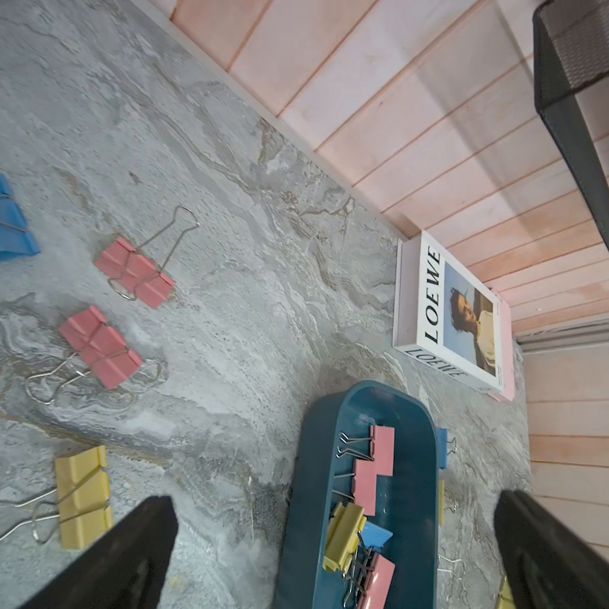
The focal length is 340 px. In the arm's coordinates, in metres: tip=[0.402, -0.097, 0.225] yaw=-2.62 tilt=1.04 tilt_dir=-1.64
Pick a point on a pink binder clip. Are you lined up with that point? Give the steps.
Pink binder clip: at (138, 280)
Going straight down, the gripper lands at: (130, 464)
Offset right in the image ≈ -0.020 m (measured parallel to the ground, though from here the point appears right of the landing spot)
Offset up in the image ≈ 0.119 m
Image right, in the arm's axes = (cos(yaw), sin(yaw)) = (cos(-2.62), sin(-2.62)) = (-0.867, -0.498)
Image up, in the arm's axes = (-sin(yaw), cos(yaw)) = (0.498, -0.867)
Move = offset right * image right + offset up * image up = -0.020 * (-0.867, -0.498) + 0.119 * (0.498, -0.867) = (0.077, -0.093) m
Target = tip + move = (0.402, -0.097) + (0.077, -0.093) = (0.479, -0.190) m
Distance to move = sqrt(0.077^2 + (-0.093)^2) = 0.121 m
Lined up (within 0.02 m)? 0.121 >= 0.02, so no
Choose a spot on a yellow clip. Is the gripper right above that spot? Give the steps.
Yellow clip: at (348, 521)
Going straight down, the gripper lands at: (130, 464)
Offset right in the image ≈ 0.189 m
Offset up in the image ≈ -0.056 m
Image right, in the arm's axes = (cos(yaw), sin(yaw)) = (cos(-2.62), sin(-2.62)) = (-0.867, -0.498)
Image up, in the arm's axes = (-sin(yaw), cos(yaw)) = (0.498, -0.867)
Move = offset right * image right + offset up * image up = 0.189 * (-0.867, -0.498) + (-0.056) * (0.498, -0.867) = (-0.192, -0.046) m
Target = tip + move = (0.402, -0.097) + (-0.192, -0.046) = (0.210, -0.143) m
Distance to move = sqrt((-0.192)^2 + (-0.046)^2) = 0.197 m
Lined up (within 0.02 m)? 0.197 >= 0.02, so no
